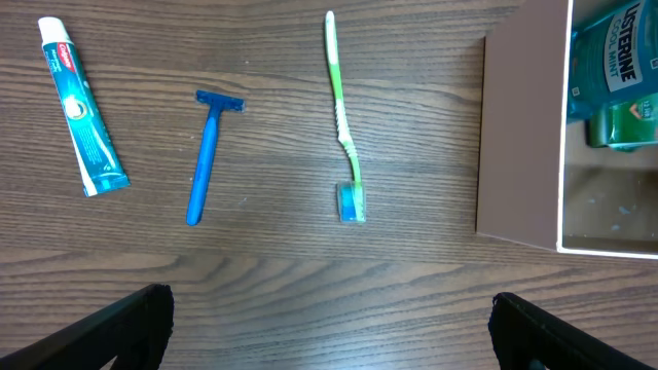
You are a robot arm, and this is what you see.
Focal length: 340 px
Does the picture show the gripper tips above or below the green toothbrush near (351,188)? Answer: below
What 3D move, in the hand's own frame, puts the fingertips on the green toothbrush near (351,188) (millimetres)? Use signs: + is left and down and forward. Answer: [-18, 56, 186]
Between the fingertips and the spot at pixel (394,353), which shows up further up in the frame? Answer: the fingertips
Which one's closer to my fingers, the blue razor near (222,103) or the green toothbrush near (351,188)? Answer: green toothbrush
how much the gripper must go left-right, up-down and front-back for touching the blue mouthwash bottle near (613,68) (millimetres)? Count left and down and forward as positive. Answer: [-202, -44, 178]
